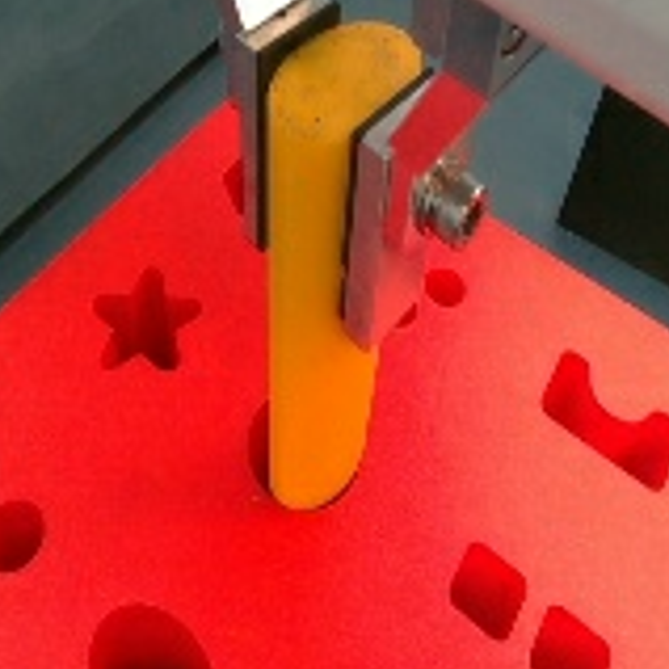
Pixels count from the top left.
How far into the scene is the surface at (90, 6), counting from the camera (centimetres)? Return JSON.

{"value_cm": 33.8}

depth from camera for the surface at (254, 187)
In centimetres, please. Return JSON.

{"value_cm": 13.9}

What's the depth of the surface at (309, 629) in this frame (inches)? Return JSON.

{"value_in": 6.9}

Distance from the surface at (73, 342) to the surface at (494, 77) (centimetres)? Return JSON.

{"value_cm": 16.4}

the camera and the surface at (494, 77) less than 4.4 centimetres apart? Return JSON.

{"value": false}

